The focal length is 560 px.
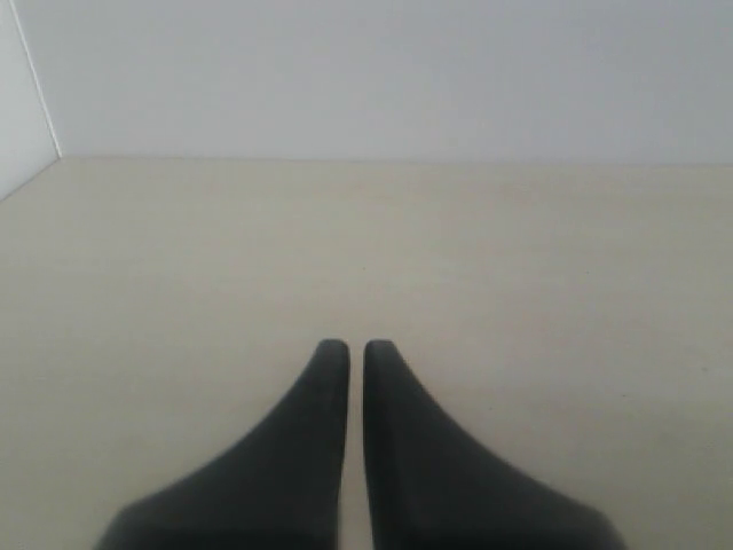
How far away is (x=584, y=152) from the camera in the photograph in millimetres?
671

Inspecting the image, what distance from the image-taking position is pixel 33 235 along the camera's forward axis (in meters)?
0.573

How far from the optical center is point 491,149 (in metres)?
0.680

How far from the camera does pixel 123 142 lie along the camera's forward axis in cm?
72.4

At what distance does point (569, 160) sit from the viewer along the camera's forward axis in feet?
2.222

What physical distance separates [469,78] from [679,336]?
0.356 m

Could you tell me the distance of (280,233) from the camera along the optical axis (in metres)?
0.559

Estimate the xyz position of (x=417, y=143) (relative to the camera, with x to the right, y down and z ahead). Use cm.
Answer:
(6.4, -12.9, 68.5)

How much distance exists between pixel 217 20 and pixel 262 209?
0.217 m

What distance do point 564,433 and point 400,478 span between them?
0.309 meters

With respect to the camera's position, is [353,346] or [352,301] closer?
[353,346]

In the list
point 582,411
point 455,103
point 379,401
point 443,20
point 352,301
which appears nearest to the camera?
point 379,401

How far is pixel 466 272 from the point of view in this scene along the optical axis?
0.489 metres

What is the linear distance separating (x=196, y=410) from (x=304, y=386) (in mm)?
301

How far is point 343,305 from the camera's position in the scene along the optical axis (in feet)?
1.495

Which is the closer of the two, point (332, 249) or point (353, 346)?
point (353, 346)

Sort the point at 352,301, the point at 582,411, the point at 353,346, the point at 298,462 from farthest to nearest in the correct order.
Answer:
the point at 352,301 → the point at 582,411 → the point at 353,346 → the point at 298,462

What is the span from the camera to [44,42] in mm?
661

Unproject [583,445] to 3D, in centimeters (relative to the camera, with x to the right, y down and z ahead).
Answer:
(12.8, 11.4, 33.3)

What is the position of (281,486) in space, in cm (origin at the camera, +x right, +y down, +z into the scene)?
(-0.9, 2.6, 6.2)

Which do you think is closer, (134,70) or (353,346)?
(353,346)

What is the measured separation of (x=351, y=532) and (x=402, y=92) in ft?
1.594

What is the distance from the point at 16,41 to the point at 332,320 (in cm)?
52.4
